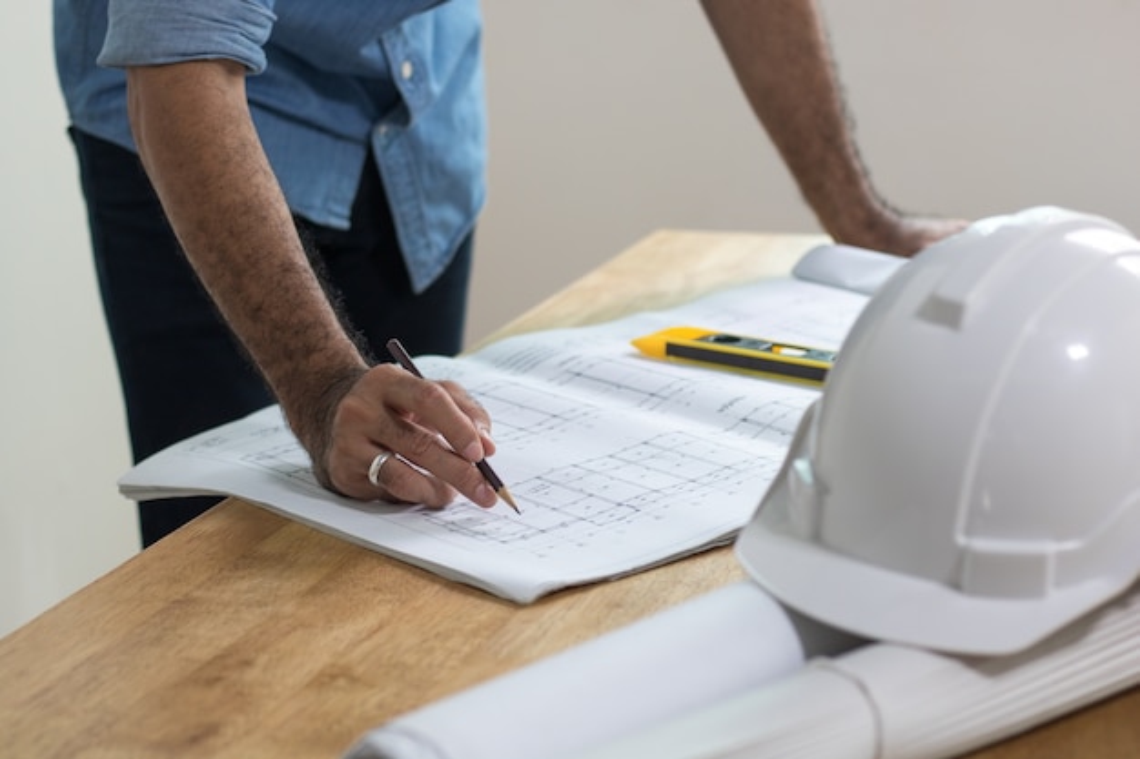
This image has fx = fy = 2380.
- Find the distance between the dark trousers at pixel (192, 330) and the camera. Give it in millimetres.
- 2381 millimetres
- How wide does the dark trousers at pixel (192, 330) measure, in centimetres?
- 36.1 centimetres
